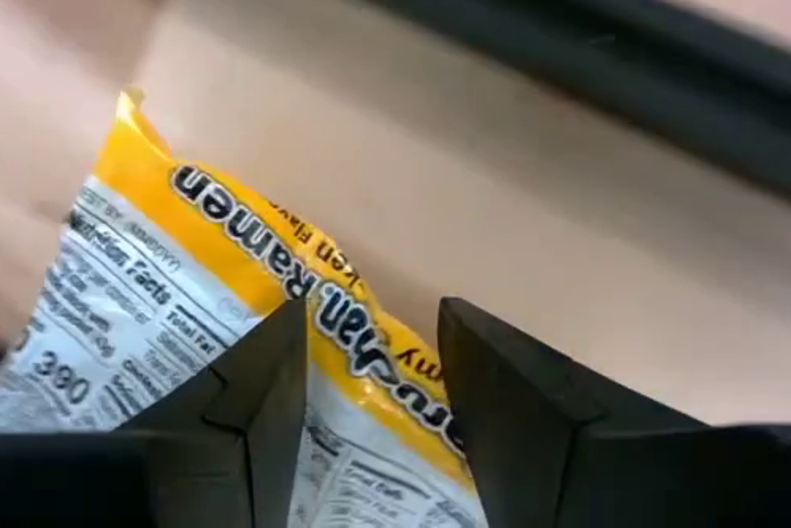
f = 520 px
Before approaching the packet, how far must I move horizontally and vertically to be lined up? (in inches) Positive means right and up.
-1.7, +0.4
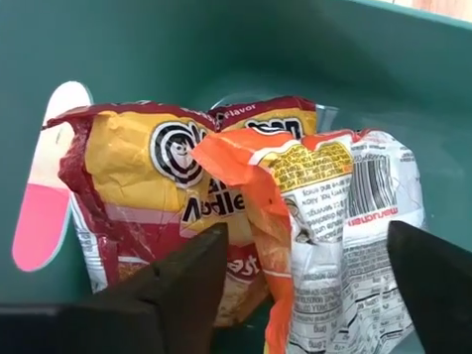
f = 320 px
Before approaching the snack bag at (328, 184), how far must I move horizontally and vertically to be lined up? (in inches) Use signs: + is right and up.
+0.2, +0.8
